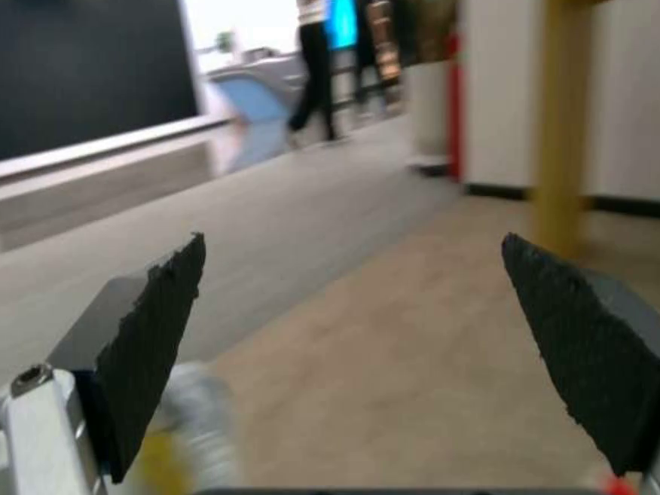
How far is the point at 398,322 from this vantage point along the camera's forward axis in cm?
100.5

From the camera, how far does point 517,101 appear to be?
58.67 inches

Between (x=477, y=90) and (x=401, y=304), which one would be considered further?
(x=477, y=90)

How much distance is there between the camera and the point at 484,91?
1586mm

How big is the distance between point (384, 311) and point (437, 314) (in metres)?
0.147

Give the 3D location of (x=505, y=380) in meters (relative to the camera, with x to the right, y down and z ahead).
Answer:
(0.373, 0.213, 0.771)

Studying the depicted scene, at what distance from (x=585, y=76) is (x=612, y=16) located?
42.3 centimetres

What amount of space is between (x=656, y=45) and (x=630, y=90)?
0.364ft

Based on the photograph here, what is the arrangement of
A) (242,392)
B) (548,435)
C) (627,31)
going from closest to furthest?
(548,435) < (242,392) < (627,31)

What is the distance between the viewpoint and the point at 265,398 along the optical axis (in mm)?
848

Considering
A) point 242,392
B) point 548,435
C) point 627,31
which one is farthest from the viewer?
point 627,31

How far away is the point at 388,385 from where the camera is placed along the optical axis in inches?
32.25

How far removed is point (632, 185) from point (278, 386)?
4.362ft

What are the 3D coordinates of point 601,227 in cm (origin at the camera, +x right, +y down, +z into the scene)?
(92.9, -5.0, 124.3)

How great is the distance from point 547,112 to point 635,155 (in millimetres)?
664

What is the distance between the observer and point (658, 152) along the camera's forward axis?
1.216m

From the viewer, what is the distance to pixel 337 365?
90.0 centimetres

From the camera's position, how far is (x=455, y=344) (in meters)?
0.891

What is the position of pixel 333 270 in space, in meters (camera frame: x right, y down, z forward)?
(0.010, 0.064, 1.348)

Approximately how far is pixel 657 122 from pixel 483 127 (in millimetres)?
588

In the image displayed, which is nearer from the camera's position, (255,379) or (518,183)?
(255,379)

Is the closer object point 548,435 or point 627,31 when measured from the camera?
point 548,435

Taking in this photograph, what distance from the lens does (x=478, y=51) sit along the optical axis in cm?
156.3
